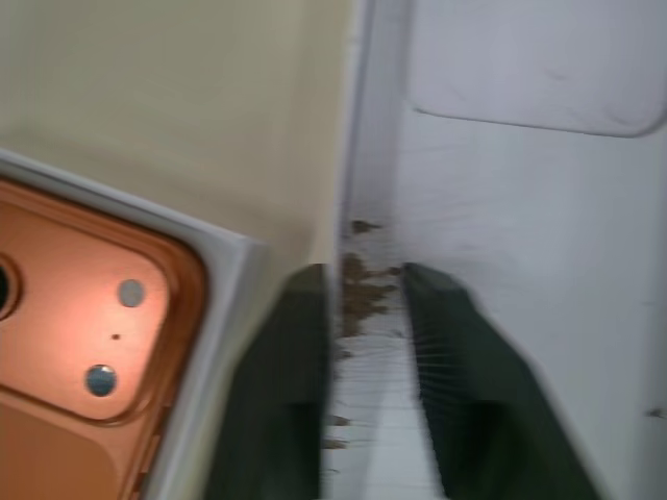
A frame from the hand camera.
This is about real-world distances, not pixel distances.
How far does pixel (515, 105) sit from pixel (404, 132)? 2.9 cm or so.
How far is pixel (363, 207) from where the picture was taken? I'd estimate 10.1 cm.
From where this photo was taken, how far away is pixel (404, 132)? 10.3 cm.
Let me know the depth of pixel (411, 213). About 10.2 cm from the camera.
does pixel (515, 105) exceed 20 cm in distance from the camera no
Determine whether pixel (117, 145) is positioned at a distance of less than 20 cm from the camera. yes
